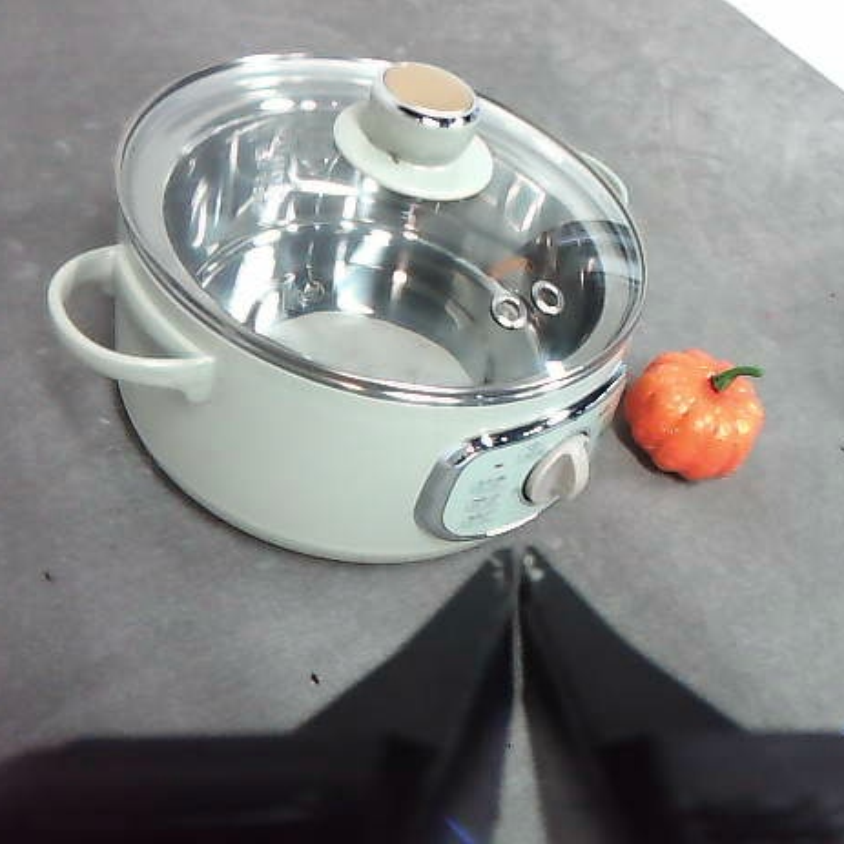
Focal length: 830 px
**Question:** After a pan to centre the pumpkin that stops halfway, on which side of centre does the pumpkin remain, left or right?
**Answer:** right

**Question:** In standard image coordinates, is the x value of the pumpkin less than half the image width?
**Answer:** no

